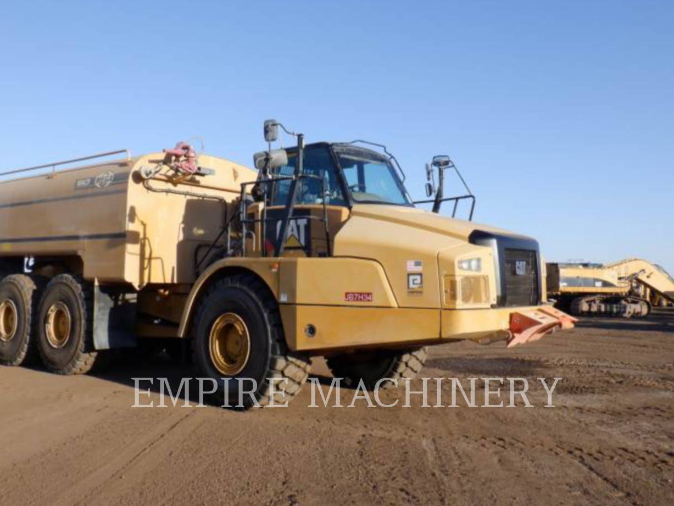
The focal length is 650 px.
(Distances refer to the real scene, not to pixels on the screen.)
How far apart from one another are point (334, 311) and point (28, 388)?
430cm

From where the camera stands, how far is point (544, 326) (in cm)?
618

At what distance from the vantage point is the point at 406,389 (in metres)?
8.18

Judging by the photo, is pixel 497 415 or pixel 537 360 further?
pixel 537 360

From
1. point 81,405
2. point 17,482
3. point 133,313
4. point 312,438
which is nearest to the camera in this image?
point 17,482

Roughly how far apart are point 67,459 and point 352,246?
2974 mm

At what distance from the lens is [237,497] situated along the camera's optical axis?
13.9ft

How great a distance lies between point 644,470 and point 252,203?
4.82 m

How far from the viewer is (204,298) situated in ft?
24.0

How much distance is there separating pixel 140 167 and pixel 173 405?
3070mm

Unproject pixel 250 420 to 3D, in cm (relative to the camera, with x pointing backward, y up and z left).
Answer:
(-635, -161, 83)

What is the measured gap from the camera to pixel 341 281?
20.1 feet

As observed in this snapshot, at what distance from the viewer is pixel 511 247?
6.34 meters

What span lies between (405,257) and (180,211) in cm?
390

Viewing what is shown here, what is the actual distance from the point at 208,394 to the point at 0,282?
5.43 metres

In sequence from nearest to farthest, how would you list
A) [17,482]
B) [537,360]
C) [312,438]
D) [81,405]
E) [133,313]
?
[17,482] → [312,438] → [81,405] → [133,313] → [537,360]

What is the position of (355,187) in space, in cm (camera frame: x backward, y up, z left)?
(-706, 71, -20)

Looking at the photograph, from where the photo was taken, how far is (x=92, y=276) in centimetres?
856

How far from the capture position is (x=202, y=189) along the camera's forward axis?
9.07 m

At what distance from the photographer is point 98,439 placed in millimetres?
5582

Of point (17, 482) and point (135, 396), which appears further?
point (135, 396)

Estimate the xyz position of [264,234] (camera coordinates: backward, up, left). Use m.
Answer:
(-7.19, 0.20, 0.80)

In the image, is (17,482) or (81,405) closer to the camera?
(17,482)
